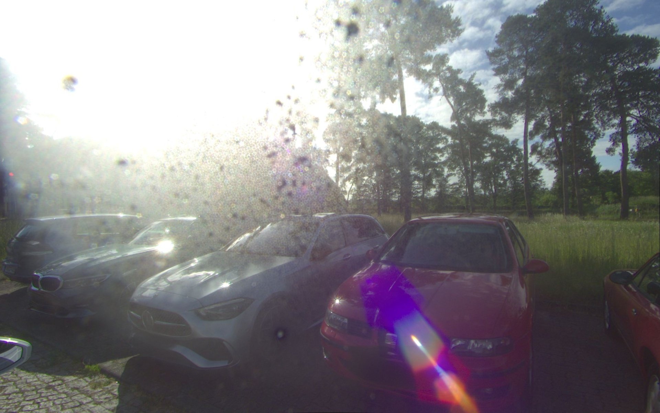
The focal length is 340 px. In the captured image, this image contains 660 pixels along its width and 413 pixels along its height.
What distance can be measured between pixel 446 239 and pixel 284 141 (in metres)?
7.64

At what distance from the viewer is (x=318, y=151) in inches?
571

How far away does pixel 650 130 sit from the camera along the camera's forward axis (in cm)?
3469

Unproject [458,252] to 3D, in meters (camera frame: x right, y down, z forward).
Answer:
(1.95, 0.57, 5.14)

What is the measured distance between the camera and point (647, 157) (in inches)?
1399

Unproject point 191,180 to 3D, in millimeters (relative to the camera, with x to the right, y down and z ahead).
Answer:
(-14446, -3239, 35051)

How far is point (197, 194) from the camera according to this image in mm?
64940

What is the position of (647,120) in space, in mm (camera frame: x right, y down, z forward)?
(32372, -9045, 34517)

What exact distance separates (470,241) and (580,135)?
159ft

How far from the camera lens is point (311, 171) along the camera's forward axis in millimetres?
14814

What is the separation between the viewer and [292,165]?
1394 cm

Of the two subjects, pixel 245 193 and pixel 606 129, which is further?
pixel 606 129

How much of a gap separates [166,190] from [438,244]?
3332 cm

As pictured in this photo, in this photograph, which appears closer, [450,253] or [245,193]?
[450,253]

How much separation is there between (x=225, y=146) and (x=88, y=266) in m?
6.35

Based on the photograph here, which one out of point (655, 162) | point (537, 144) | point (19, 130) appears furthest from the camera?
point (537, 144)

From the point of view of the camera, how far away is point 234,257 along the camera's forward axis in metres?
4.17

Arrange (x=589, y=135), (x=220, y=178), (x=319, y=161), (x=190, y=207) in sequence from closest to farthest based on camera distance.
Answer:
1. (x=319, y=161)
2. (x=220, y=178)
3. (x=589, y=135)
4. (x=190, y=207)

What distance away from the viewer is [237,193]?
2858cm

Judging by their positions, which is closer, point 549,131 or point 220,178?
point 220,178

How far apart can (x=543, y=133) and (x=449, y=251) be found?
49862 mm

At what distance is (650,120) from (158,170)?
165ft

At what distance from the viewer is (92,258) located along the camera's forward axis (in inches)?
188
